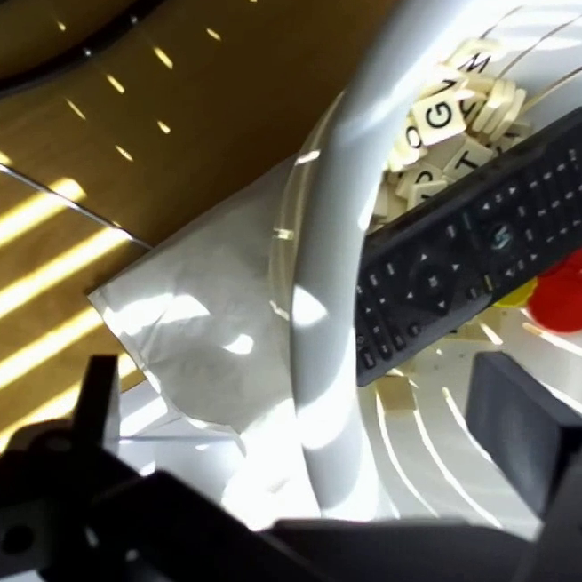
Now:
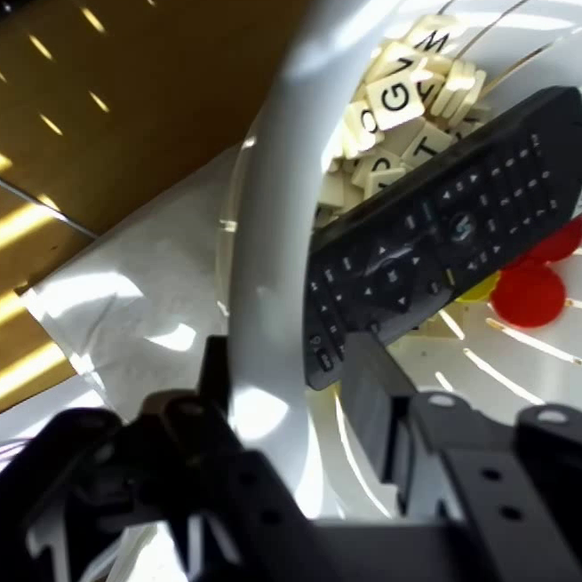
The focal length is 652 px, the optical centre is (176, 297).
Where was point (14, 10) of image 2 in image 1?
[94, 54]
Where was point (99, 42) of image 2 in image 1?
[168, 78]
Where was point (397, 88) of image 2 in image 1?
[441, 106]
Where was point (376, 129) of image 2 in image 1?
[420, 144]
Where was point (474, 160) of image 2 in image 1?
[513, 173]
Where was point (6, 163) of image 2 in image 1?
[87, 190]
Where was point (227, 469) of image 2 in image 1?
on the gripper
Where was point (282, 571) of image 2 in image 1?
on the gripper
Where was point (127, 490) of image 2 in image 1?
on the gripper
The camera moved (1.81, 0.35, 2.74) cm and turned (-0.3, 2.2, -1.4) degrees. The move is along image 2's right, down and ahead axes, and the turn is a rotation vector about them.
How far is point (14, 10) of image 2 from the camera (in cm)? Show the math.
Match in image 1: (94, 54)
Lens distortion: small
Corrected for the turn = (94, 54) rotated by (0.3, -2.2, 1.4) degrees = (74, 47)
Parallax in x = 74 − 14 = 60 px
Pixels from centre = 74 − 176 = -102 px
Depth = (focal length × move right − pixels from centre × move ahead) / parallax = (652 × 1.81 − (-102) × 2.74) / 60 = (1180.12 − (-279.48)) / 60 = 1459.6 / 60 = 24.3 cm
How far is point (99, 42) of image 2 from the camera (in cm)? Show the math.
Match in image 1: (168, 78)
Lens distortion: small
Corrected for the turn = (168, 78) rotated by (0.3, -2.2, 1.4) degrees = (148, 74)
Parallax in x = 148 − 99 = 49 px
Pixels from centre = 148 − 176 = -28 px
Depth = (focal length × move right − pixels from centre × move ahead) / parallax = (652 × 1.81 − (-28) × 2.74) / 49 = (1180.12 − (-76.72)) / 49 = 1256.84 / 49 = 25.6 cm
